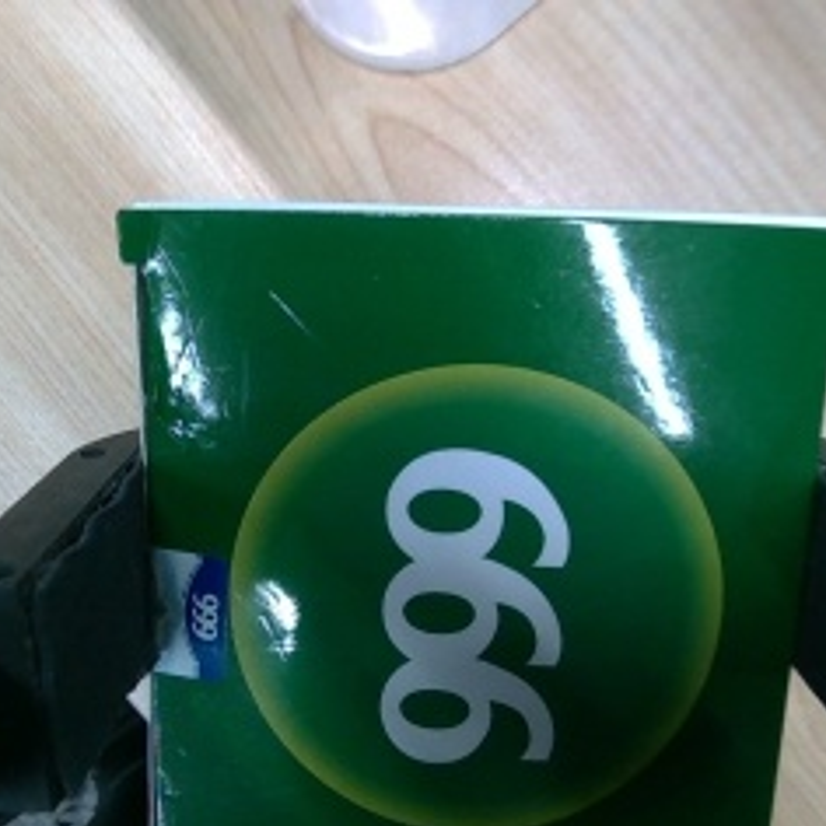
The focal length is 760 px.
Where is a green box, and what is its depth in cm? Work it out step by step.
Pixel: (488, 400)
Edge pixels: (152, 523), (806, 523)
Span in the image = 806 - 152 = 654 px
Actual span ≈ 7.2 cm
Distance from the camera = focal length × actual span / span in the image = 760 × 7.2 / 654 = 8.4 cm
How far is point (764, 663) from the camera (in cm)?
8.5
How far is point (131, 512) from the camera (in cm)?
8.2
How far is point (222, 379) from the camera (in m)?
0.08
